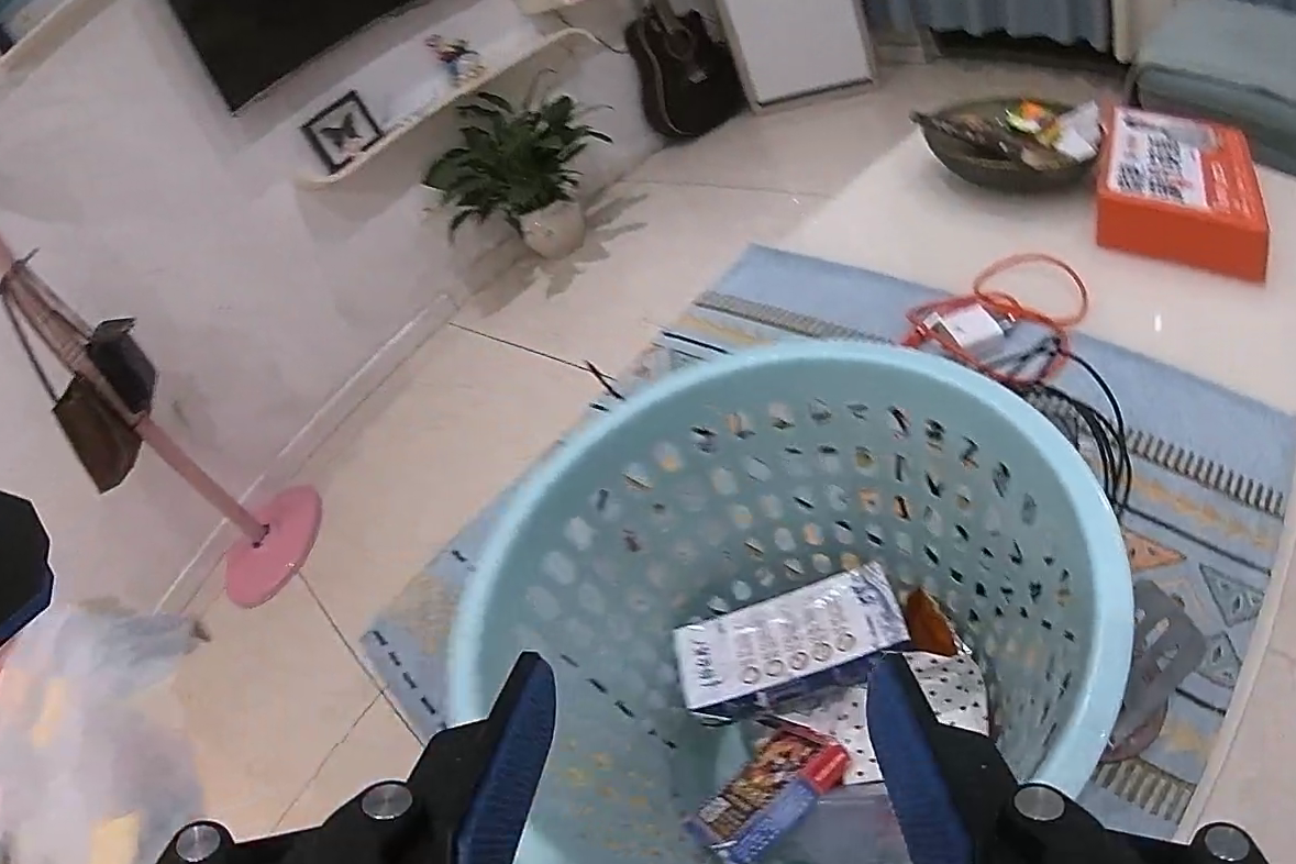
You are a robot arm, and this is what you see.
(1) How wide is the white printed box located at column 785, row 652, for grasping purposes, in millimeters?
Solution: Looks like 52 mm.
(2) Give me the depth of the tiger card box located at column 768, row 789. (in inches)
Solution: Around 14.0 in.
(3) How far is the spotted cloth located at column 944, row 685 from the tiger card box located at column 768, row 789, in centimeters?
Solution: It comes to 11.7 cm.
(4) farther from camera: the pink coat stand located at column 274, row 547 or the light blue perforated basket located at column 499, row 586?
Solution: Probably the pink coat stand.
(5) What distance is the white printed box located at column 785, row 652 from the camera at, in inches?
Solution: About 14.8 in from the camera.
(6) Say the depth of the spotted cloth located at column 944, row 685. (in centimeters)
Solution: It's 36.9 cm away.
